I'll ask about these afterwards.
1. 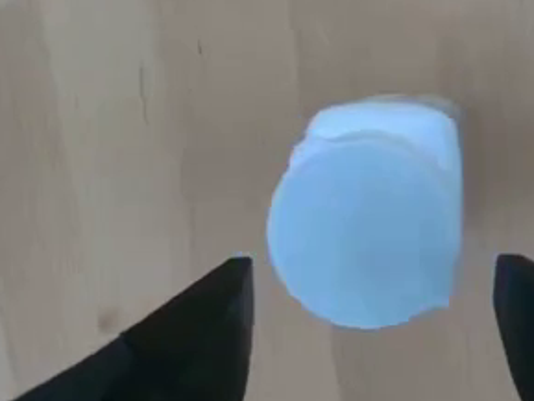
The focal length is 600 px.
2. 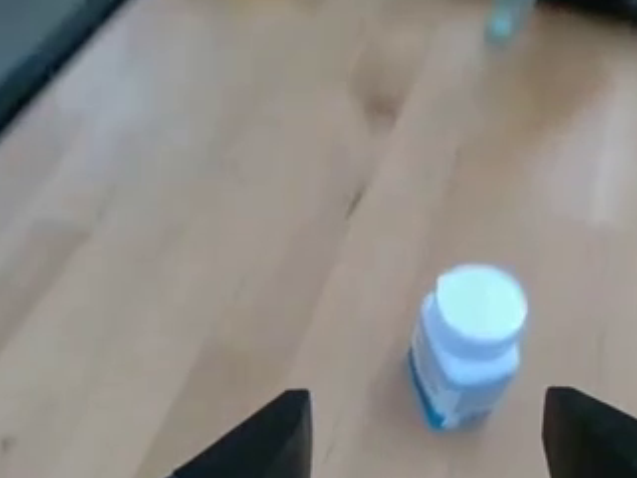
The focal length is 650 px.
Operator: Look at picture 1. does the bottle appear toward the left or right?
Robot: right
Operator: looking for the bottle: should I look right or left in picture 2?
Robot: right
